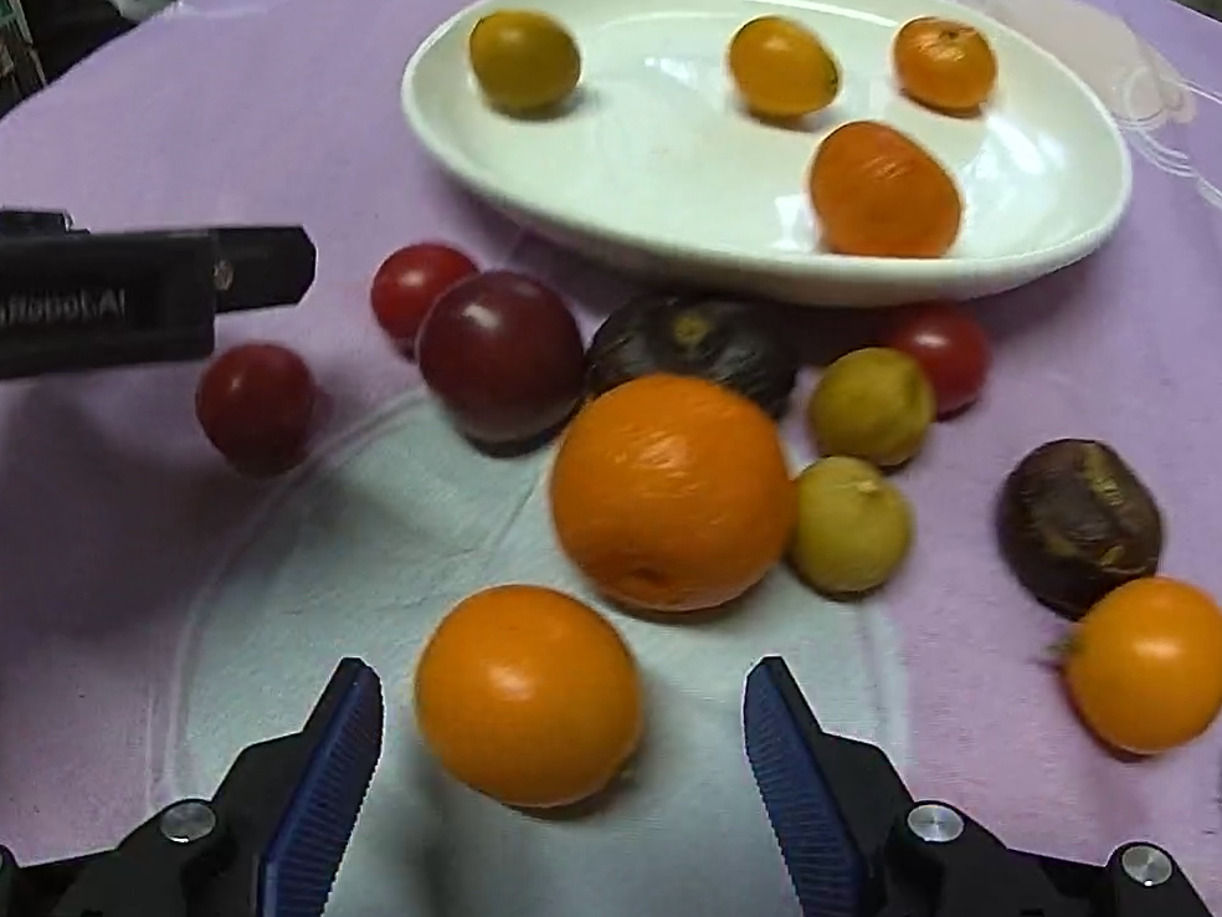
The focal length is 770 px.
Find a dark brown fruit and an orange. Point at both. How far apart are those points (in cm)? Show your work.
Dark brown fruit: at (1082, 526), depth ≈ 13.2 cm
Orange: at (668, 487), depth ≈ 12.7 cm
Gap across the image ≈ 8.9 cm
Depth gap = 13.2 - 12.7 = 0.5 cm
Distance = √(gap across the image² + depth gap²) = √(8.9² + 0.5²) = 8.9 cm
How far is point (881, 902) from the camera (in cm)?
6.6
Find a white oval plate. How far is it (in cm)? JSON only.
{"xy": [655, 173], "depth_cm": 23.1}
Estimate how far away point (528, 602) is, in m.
0.124
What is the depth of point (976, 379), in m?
0.166
